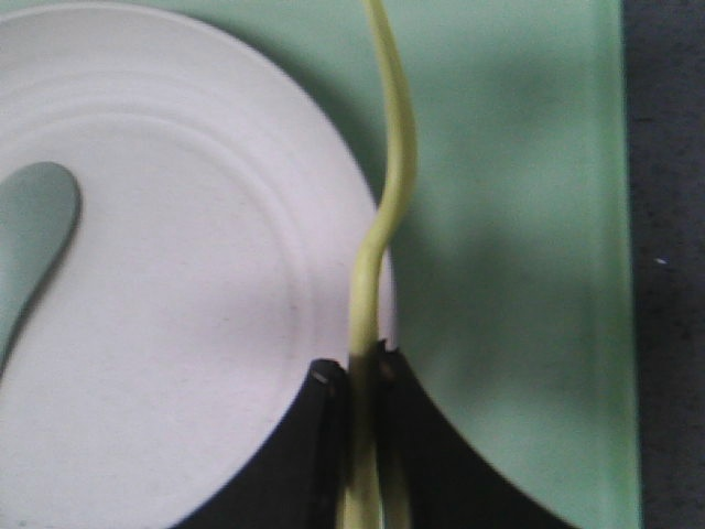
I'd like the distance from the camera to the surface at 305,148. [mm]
Around 191 millimeters.
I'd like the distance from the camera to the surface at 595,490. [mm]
Around 192 millimeters.
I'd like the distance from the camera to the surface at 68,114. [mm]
Around 208 millimeters.
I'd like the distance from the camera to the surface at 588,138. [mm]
Around 199 millimeters.
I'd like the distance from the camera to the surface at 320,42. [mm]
Around 208 millimeters.
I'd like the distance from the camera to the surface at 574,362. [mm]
Around 195 millimeters.
